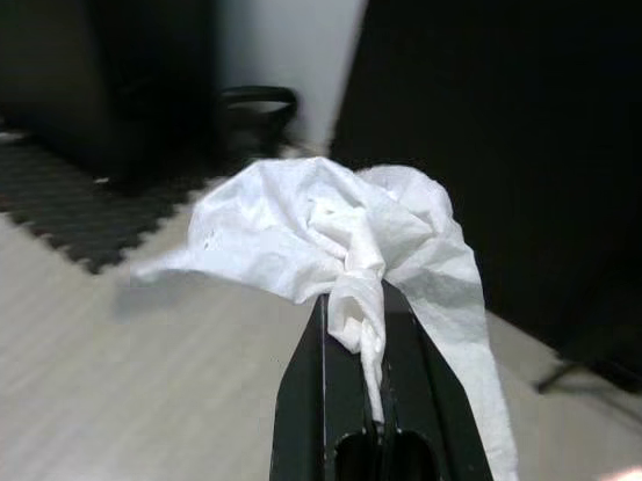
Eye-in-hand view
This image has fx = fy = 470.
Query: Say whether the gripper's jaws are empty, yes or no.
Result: No, the jaws are holding something.
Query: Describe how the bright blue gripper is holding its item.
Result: The gripper is black, not bright blue, and it is pinching the item between its jaws.
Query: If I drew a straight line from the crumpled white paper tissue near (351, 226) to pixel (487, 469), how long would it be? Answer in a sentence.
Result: The distance separating the crumpled white paper tissue near (351, 226) and pixel (487, 469) is roughly 2.4 inches.
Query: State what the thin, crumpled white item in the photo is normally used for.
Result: Wiping or cleaning
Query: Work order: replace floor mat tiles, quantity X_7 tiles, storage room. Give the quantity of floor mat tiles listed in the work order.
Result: The work order lists X_7 tiles.
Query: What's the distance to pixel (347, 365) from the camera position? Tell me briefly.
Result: The picture puts pixel (347, 365) at a depth of 3.0 inches.
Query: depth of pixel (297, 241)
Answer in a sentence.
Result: The estimated depth of pixel (297, 241) from the camera is 4.4 inches.
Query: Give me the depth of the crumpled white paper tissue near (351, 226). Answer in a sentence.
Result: Relative to the camera, the crumpled white paper tissue near (351, 226) sits at a depth of 4.5 inches.
